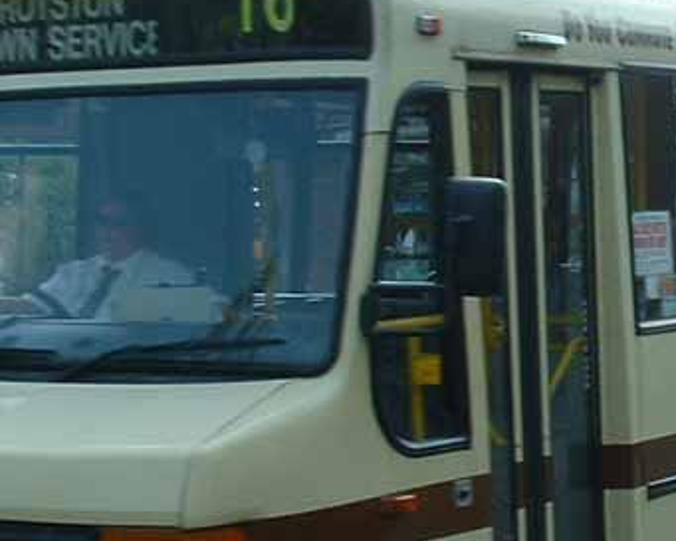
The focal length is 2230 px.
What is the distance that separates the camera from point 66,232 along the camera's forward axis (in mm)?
6859

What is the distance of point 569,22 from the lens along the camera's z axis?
25.5ft

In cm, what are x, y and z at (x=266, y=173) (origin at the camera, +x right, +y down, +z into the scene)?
(-21, -29, 666)

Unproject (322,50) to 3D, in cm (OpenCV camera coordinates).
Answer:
(-5, -66, 674)

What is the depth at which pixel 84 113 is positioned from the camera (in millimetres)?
6988

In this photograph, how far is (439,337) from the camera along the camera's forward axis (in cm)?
680

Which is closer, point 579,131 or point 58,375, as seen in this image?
point 58,375

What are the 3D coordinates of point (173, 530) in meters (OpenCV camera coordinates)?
(-0.44, 0.69, 5.91)

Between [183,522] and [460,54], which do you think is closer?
[183,522]

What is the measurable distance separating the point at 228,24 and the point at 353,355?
3.73ft

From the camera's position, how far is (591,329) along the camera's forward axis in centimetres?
779

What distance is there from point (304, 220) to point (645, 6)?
91.4 inches

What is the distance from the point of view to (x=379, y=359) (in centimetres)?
656

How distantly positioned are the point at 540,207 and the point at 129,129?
1.48m

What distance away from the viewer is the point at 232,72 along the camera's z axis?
267 inches

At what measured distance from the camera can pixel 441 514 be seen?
6.80 m

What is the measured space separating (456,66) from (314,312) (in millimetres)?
1030

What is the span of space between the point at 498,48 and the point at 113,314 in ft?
5.21

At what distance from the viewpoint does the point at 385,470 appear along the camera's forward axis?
6.57m

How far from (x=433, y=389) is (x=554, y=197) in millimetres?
1107

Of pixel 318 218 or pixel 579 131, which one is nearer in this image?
pixel 318 218
